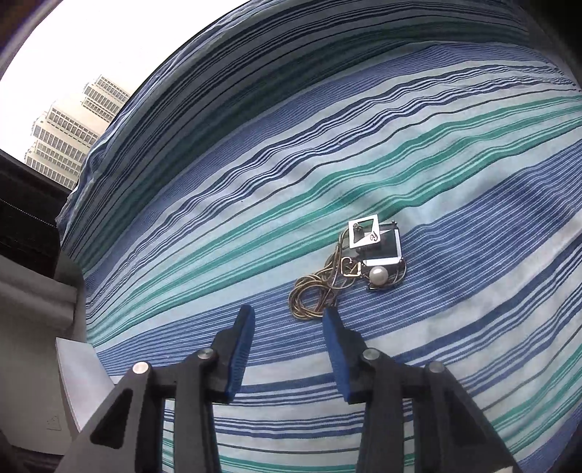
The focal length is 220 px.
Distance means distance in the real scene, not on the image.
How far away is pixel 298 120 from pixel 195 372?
0.220m

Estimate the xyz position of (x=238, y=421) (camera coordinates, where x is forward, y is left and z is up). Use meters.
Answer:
(0.132, 0.039, -0.132)

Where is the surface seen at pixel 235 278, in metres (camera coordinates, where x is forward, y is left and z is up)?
(0.172, 0.042, -0.022)

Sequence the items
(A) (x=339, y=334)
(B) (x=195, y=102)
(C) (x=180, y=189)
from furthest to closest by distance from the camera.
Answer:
(C) (x=180, y=189) > (B) (x=195, y=102) > (A) (x=339, y=334)

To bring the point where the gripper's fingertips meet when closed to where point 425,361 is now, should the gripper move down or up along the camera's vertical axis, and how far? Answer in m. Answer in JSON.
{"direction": "down", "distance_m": 0.024}

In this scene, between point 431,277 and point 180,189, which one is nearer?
point 431,277

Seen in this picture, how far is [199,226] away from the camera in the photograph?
0.214 m

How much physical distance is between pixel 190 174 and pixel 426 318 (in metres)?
0.292

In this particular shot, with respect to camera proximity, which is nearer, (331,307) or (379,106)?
(331,307)

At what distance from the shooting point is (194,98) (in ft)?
0.672

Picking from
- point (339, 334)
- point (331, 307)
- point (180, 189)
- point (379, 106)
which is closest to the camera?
point (339, 334)

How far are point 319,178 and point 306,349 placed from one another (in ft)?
0.396

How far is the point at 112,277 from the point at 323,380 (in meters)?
0.395

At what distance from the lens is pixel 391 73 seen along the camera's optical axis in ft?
0.527

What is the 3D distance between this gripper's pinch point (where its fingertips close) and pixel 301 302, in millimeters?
14

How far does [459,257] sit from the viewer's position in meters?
0.100

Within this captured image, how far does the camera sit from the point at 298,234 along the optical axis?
15.7cm

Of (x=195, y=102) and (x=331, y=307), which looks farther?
(x=195, y=102)

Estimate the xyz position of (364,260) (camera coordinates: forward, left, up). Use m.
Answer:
(0.124, -0.044, -0.006)

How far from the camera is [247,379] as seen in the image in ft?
0.461

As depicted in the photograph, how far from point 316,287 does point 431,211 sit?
0.088 m

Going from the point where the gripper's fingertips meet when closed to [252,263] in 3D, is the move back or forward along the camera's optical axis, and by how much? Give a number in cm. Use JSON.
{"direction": "forward", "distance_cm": 3.9}

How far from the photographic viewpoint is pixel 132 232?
0.313 meters

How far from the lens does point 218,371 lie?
7.0 cm

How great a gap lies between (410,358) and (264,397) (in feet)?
0.325

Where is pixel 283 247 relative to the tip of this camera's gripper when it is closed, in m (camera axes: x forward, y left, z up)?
(0.030, 0.005, 0.039)

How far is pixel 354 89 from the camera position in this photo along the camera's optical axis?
0.575 ft
